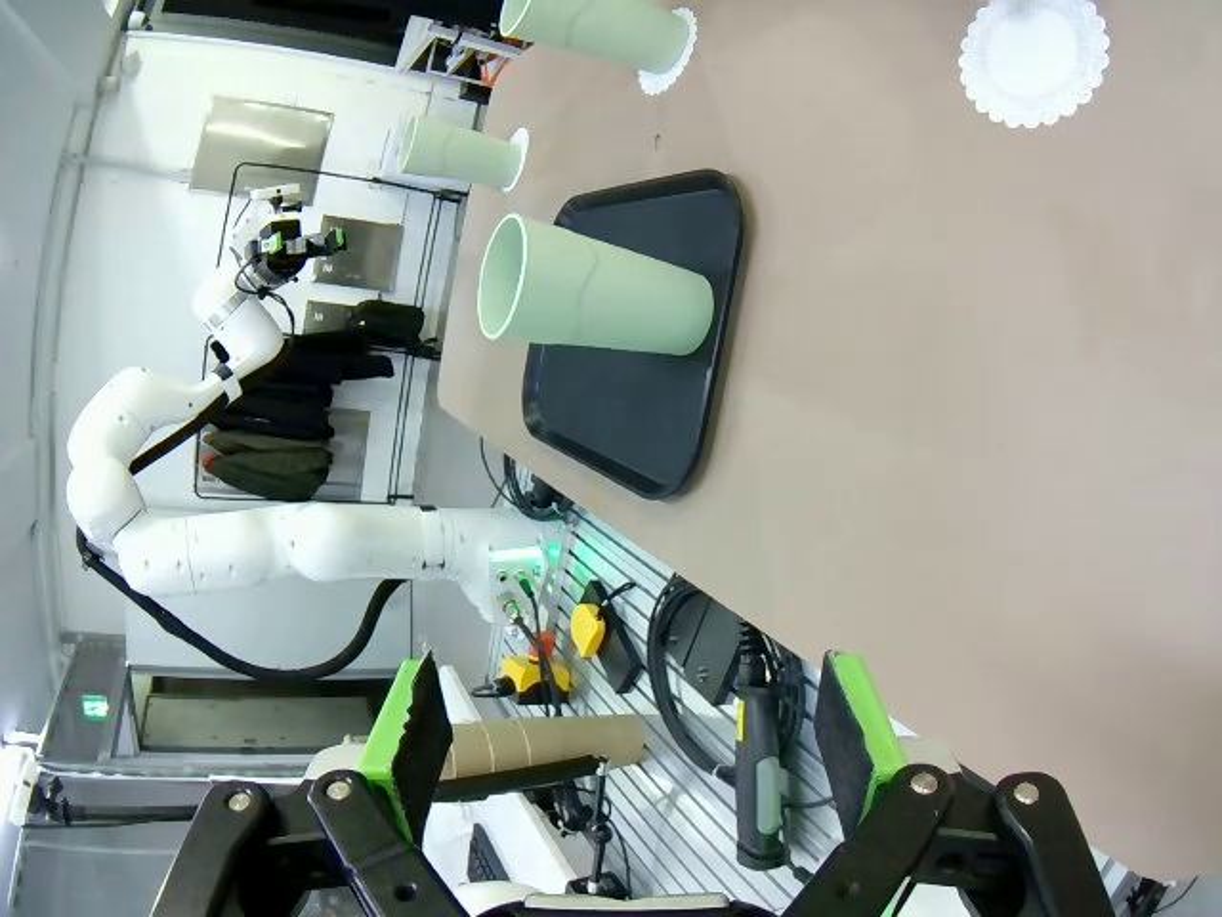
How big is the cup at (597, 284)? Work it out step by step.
Physical size ≈ 17.4 cm
Edges: (479, 274), (713, 294)
Apparent size = √((713 − 479)² + (294 − 274)²) = 235 px
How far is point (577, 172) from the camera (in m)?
0.726
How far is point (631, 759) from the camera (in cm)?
80.7
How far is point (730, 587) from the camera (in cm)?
47.7
